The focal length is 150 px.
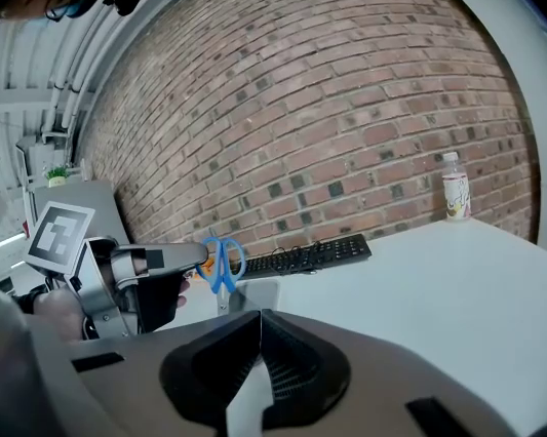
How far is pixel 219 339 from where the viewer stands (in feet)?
0.191

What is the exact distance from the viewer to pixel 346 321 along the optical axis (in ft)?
0.632

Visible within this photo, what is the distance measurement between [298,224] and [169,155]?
0.617m

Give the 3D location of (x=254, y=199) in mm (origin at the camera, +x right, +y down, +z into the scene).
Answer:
(-65, -65, 521)

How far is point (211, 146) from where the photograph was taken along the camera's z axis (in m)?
0.521

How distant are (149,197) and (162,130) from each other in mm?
346

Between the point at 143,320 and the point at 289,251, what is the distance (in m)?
0.417

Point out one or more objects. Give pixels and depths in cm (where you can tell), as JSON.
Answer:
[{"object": "scissors", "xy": [222, 263]}, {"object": "grey container", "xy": [248, 295], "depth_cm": 22.8}]

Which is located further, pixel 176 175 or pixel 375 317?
pixel 176 175

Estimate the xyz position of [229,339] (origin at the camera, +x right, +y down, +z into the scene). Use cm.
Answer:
(-2.2, 6.2, 6.4)

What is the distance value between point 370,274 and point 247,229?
1.334 feet

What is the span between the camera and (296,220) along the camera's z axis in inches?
19.47

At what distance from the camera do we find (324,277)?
0.328 meters

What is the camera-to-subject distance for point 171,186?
2.014 ft

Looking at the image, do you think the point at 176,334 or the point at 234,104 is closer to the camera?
the point at 176,334

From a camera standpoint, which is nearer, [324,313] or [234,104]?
[324,313]

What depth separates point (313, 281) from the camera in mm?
328

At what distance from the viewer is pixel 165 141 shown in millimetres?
574
